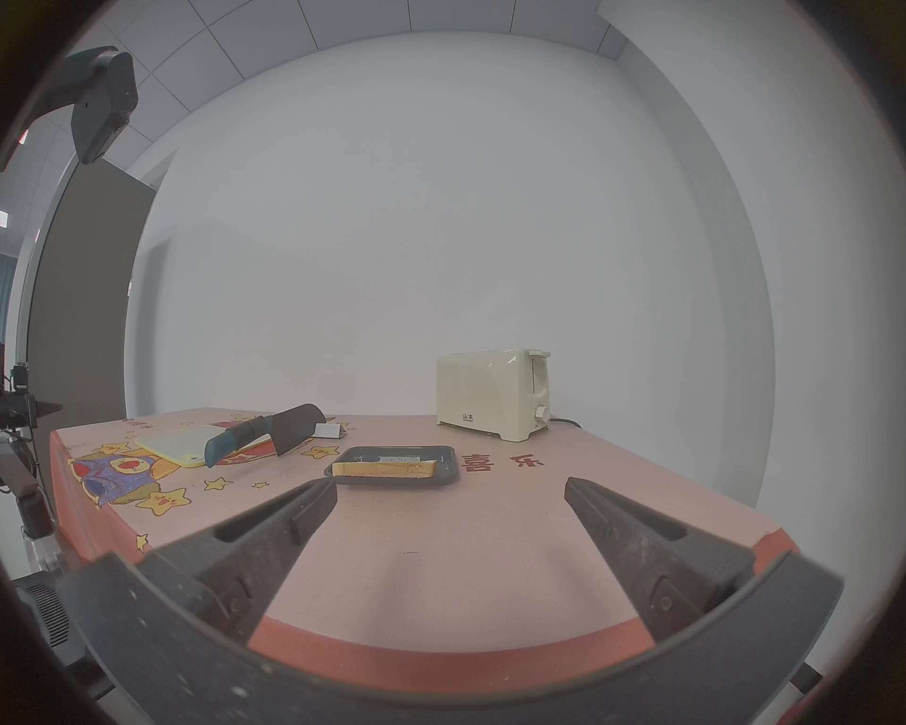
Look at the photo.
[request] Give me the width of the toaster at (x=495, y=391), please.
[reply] ~14.6 cm
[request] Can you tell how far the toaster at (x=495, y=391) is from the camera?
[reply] ~42.2 cm
